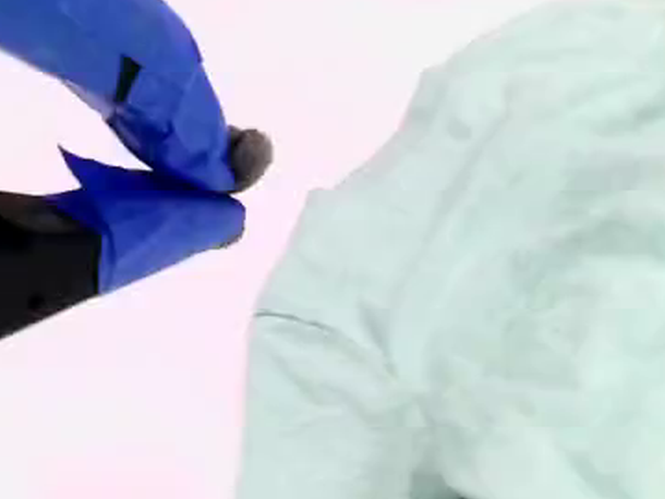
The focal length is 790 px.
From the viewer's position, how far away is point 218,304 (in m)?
0.253

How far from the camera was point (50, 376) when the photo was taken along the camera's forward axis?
0.260 meters

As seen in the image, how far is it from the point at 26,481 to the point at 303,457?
0.091 meters

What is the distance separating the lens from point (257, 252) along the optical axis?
0.261 m

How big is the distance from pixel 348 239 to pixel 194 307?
0.057m

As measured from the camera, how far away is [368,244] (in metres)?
0.235

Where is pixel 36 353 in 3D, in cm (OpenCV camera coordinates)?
(-10.1, 3.9, 27.0)

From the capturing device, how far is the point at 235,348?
0.238 meters

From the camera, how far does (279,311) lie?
0.758 ft

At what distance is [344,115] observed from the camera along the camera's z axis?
11.58 inches

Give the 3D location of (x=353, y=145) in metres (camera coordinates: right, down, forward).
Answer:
(0.007, -0.041, 0.279)

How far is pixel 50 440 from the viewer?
0.795 ft

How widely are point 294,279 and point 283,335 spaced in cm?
2.1

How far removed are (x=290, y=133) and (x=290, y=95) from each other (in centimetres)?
2.7

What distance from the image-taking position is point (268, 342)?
0.226 metres

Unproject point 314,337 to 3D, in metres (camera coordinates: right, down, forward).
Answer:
(-0.005, 0.027, 0.220)
